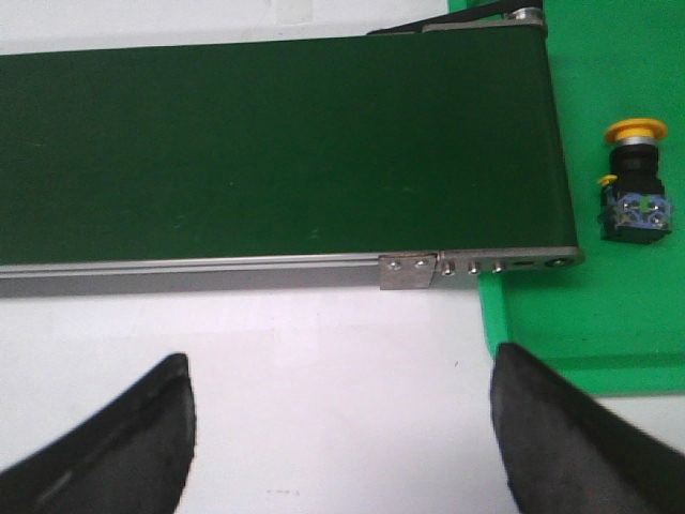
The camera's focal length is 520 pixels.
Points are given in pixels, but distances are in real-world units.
**dist the point at <504, 328> to the point at <337, 201>?**
Roughly 12.5cm

**Find the distance between the point at <504, 328> and the camera.**
Roughly 31.3cm

**the point at <536, 418> further than 20cm from cam**
No

**Would the point at <455, 324> be more than 20cm from the camera in this shot?**
Yes

**The point at <456, 24> to the point at <475, 193>, how far?**
Roughly 12.3cm

**From this vantage point, how far off is the point at <475, 193>?**
Roughly 30.7cm

